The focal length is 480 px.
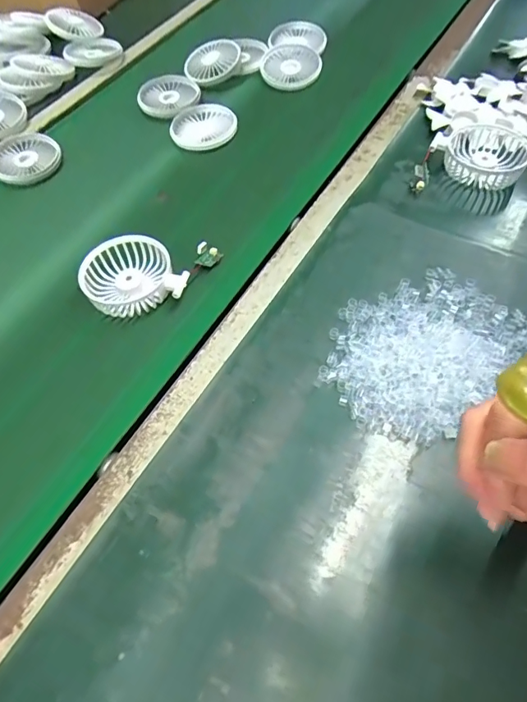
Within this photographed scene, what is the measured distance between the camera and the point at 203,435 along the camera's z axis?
38.8cm

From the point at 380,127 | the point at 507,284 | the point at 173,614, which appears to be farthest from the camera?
the point at 380,127

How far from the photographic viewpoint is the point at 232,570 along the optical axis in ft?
1.098

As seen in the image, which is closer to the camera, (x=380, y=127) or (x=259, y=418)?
(x=259, y=418)

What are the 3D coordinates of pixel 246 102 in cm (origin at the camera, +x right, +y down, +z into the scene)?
(-2.3, -34.0, 64.9)

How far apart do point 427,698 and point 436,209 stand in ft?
1.453

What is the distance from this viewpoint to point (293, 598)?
1.072 ft

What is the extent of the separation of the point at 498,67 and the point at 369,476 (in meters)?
0.607

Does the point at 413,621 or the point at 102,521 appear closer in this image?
the point at 413,621

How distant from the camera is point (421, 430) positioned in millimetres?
379

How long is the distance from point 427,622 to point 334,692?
7.6 centimetres

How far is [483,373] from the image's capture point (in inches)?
15.30

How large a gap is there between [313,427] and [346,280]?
15.8 centimetres

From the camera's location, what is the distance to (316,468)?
1.216ft

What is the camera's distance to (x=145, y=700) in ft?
0.966

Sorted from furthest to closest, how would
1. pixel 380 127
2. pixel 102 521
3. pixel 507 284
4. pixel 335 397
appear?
pixel 380 127
pixel 507 284
pixel 335 397
pixel 102 521

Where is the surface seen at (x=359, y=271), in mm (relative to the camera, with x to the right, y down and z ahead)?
(96, -80, 474)

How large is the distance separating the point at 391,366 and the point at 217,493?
6.90 inches

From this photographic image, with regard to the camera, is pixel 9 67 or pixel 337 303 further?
pixel 9 67

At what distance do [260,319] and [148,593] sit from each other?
0.243 metres

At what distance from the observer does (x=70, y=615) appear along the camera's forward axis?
0.322m

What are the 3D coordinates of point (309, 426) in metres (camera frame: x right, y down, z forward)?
(0.038, 0.062, 0.392)

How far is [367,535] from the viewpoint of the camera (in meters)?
0.345
